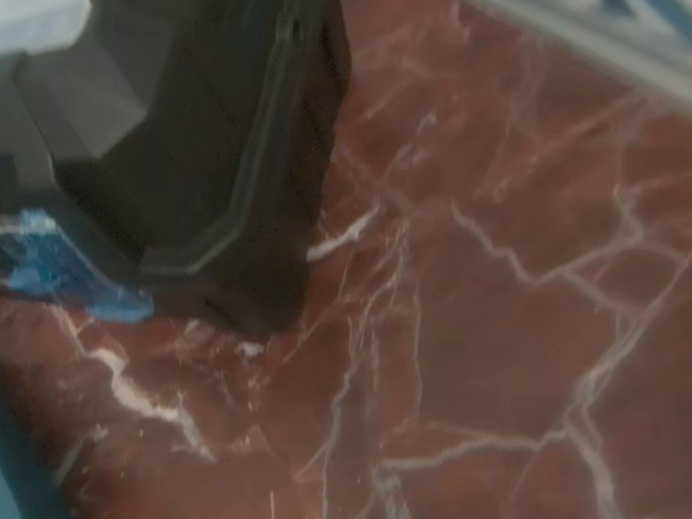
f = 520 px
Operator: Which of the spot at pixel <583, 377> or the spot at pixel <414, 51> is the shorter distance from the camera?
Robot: The spot at pixel <583, 377> is the nearer one.
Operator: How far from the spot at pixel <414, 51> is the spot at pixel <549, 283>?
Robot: About 16.0 cm apart.
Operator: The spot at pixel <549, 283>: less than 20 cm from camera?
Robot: Nope.
